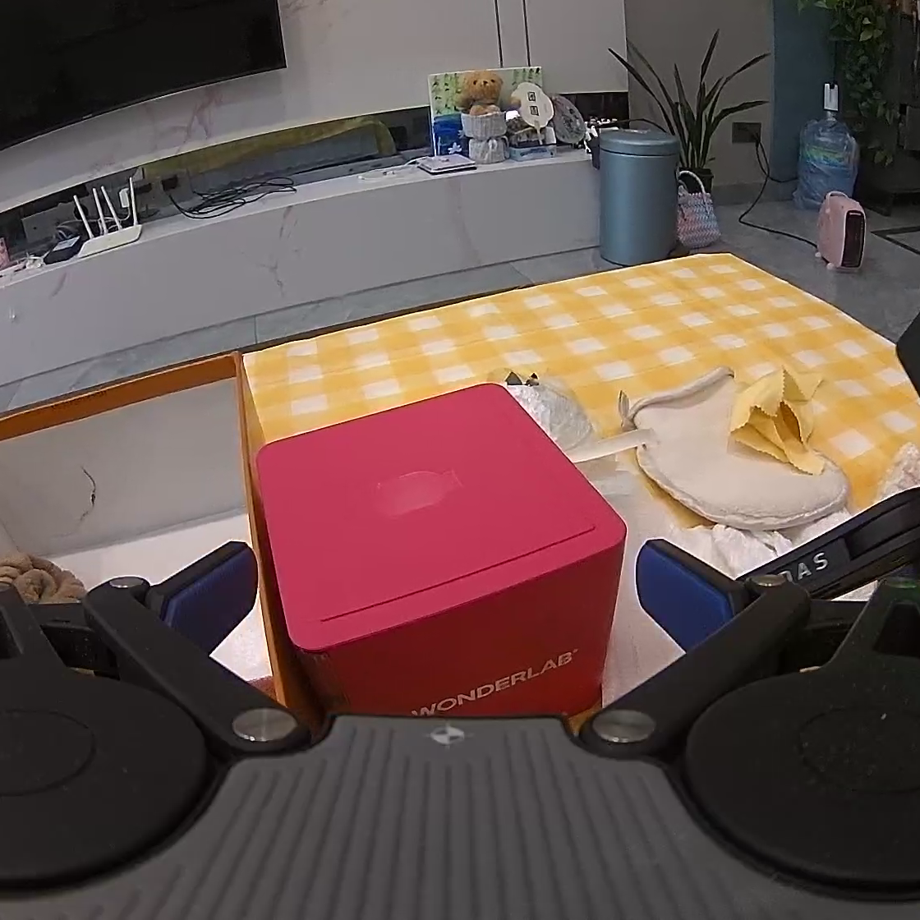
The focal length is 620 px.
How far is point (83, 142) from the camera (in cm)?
148.2
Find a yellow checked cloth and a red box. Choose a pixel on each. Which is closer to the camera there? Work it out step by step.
Yellow checked cloth: pixel (646, 328), depth ≈ 55.7 cm
Red box: pixel (445, 558), depth ≈ 19.9 cm
Comparison: 19.9 < 55.7
Closer to the camera: red box
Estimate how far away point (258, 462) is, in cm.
25.7
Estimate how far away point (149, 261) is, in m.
1.508
